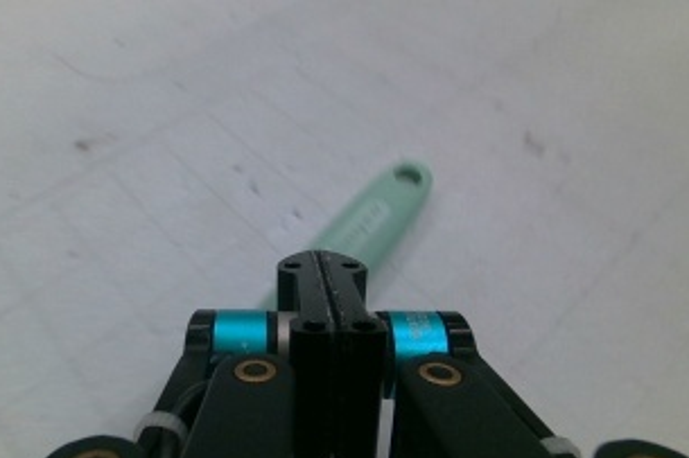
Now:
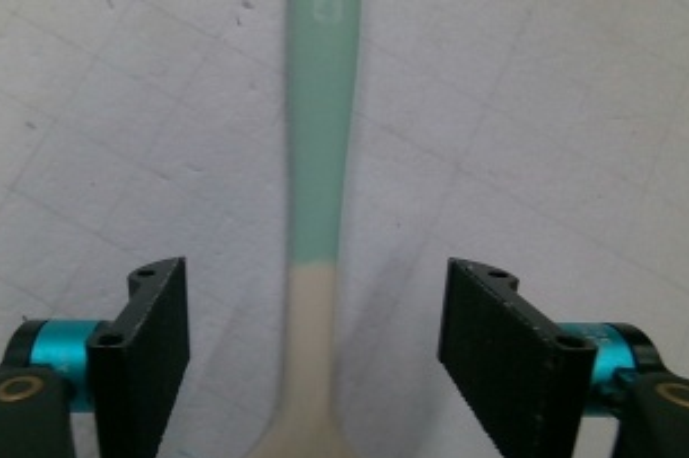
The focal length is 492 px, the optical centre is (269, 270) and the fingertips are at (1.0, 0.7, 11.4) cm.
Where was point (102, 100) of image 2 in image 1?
[137, 253]
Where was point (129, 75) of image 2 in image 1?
[171, 240]
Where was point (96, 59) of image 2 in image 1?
[152, 223]
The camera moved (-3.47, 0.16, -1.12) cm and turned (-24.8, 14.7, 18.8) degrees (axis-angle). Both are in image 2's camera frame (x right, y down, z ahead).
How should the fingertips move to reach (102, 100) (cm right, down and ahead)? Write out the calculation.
Same point in image 1: (137, 253)
Lens distortion: small
Without the rotation = (137, 253) rotated by (24.8, -14.7, -18.8) degrees = (-72, 90)
Disparity in x = -72 - 102 = -174 px
Pixels from centre = -72 - 269 = -341 px
Depth = (focal length * move right - pixels from centre * move ahead) / disparity = (492 * (-3.47) - (-341) * (-1.12)) / (-174) = (-1707.24 - 381.92) / (-174) = -2089.16 / (-174) = 12.0 cm
Right of the camera = (x - centre x) * depth / focal length = (102 - 269) * 12.0 / 492 = -4.1 cm
Down from the camera = (y - centre y) * depth / focal length = (100 - 270) * 12.0 / 492 = -4.1 cm
Offset = (right, down, depth) - fingertips = (-4.1, -4.1, 12.0) - (1.0, 0.7, 11.4) = (-5.1, -4.8, 0.6) cm
Between the fingers? no
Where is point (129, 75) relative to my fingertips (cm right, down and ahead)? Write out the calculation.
Same point in image 1: (171, 240)
Lens distortion: small
Without the rotation = (171, 240) rotated by (24.8, -14.7, -18.8) degrees = (-38, 61)
Disparity in x = -38 - 129 = -167 px
Pixels from centre = -38 - 269 = -307 px
Depth = (focal length * move right - pixels from centre * move ahead) / disparity = (492 * (-3.47) - (-307) * (-1.12)) / (-167) = (-1707.24 - 343.84) / (-167) = -2051.08 / (-167) = 12.3 cm
Right of the camera = (x - centre x) * depth / focal length = (129 - 269) * 12.3 / 492 = -3.5 cm
Down from the camera = (y - centre y) * depth / focal length = (75 - 270) * 12.3 / 492 = -4.9 cm
Offset = (right, down, depth) - fingertips = (-3.5, -4.9, 12.3) - (1.0, 0.7, 11.4) = (-4.5, -5.6, 0.9) cm
Between the fingers? no
